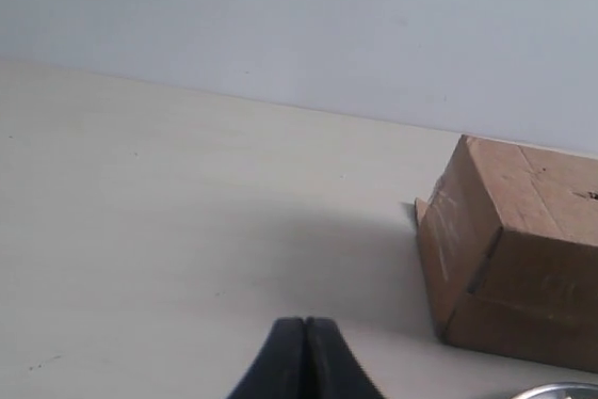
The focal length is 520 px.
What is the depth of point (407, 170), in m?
0.591
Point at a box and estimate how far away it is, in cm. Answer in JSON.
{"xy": [540, 271], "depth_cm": 32.8}
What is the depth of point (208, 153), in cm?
54.3
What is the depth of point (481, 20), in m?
0.626
